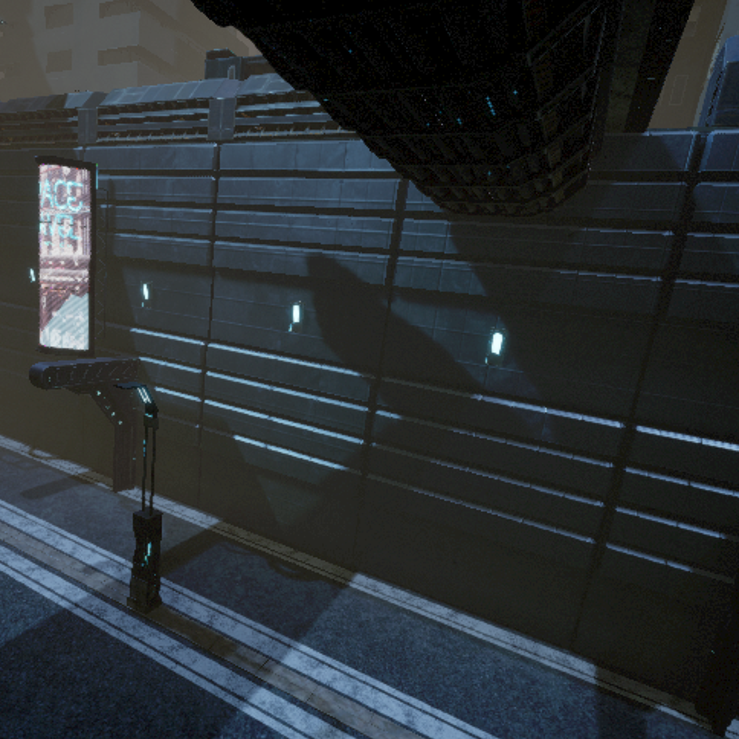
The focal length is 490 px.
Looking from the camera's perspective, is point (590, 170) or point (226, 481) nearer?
point (590, 170)

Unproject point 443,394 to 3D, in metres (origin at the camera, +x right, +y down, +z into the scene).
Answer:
(1.83, 0.68, 12.75)

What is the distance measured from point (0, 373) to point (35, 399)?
2216 mm

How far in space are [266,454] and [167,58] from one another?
3417 centimetres

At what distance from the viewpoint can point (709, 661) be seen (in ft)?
36.0

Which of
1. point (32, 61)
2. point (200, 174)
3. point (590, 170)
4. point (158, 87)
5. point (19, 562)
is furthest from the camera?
point (32, 61)

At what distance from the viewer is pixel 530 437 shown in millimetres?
12075

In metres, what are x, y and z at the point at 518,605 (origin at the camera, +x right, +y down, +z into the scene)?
(3.78, 6.12, 12.72)

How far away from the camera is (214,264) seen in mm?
15044

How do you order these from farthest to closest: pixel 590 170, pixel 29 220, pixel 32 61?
1. pixel 32 61
2. pixel 29 220
3. pixel 590 170

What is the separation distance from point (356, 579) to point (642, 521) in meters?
7.41

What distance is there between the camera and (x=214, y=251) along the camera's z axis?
590 inches

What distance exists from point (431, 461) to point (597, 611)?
206 inches

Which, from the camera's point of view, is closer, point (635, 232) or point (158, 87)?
point (635, 232)

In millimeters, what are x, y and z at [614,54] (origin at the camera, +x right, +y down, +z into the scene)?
(3209, -4173, 7106)

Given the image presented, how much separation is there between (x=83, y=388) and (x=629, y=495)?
15528 millimetres

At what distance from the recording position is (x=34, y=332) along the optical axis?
18826mm

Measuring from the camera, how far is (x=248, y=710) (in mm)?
8883

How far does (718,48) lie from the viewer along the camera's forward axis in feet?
75.5

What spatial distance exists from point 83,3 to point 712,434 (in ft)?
150

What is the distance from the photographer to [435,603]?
43.9ft

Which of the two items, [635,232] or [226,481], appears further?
[226,481]

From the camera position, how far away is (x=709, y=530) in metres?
11.0
